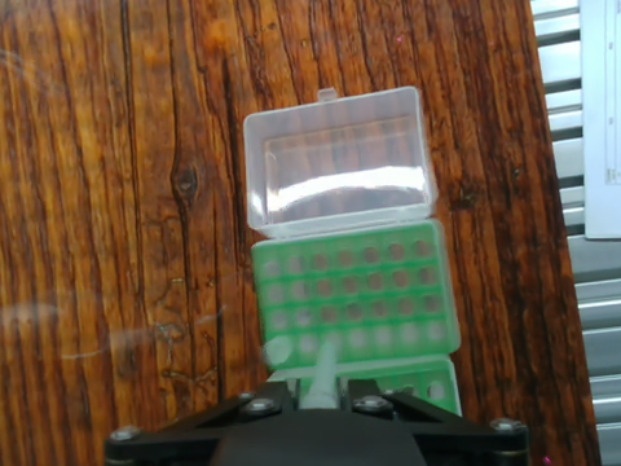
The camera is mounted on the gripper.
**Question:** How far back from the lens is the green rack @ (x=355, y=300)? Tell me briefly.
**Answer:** The green rack @ (x=355, y=300) sits 377 millimetres from the camera.

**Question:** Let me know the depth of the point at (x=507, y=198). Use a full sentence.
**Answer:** The photo places the point at (x=507, y=198) at a depth of 489 millimetres.

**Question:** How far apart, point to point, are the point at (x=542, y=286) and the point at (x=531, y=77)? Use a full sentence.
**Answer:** The 3D distance between the point at (x=542, y=286) and the point at (x=531, y=77) comes to 176 millimetres.

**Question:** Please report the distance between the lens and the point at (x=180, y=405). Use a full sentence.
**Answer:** The point at (x=180, y=405) appears at a camera distance of 544 millimetres.

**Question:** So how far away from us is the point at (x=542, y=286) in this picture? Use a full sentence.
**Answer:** The camera sees the point at (x=542, y=286) at a depth of 486 millimetres.

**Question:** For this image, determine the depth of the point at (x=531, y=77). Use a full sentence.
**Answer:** The distance from the camera to the point at (x=531, y=77) is 484 millimetres.

